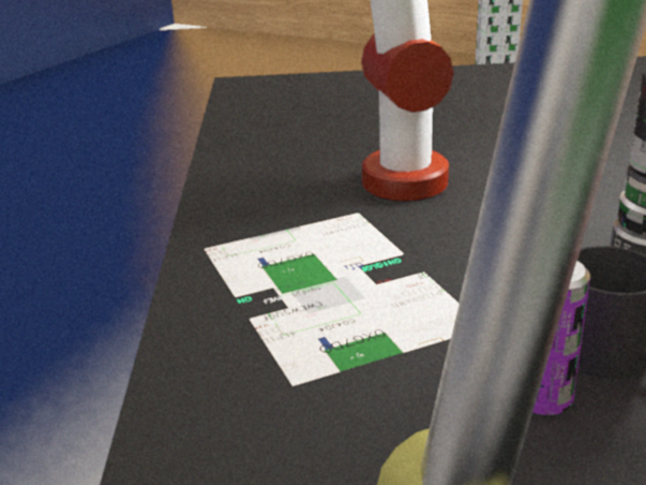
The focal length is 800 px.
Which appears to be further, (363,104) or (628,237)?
(363,104)

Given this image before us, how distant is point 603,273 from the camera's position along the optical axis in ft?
2.54

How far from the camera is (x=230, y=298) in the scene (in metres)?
0.88

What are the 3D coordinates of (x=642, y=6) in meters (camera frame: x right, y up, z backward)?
(0.114, 0.084, -0.285)

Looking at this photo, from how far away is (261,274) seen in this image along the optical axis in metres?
0.92

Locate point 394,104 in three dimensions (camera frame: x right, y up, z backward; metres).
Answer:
(0.093, 0.178, -1.030)

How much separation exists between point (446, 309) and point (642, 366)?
0.658 ft

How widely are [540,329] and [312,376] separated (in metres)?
0.44

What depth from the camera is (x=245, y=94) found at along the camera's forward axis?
1.52m

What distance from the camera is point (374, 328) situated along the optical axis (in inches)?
32.09

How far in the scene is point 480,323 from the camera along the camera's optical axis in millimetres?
339

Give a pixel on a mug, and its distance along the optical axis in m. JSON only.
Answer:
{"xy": [625, 314], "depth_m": 0.697}

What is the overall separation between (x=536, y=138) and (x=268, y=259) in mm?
667

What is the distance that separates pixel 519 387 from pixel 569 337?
1.059 ft

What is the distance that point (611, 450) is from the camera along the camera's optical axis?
2.131 feet

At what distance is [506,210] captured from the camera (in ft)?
1.05
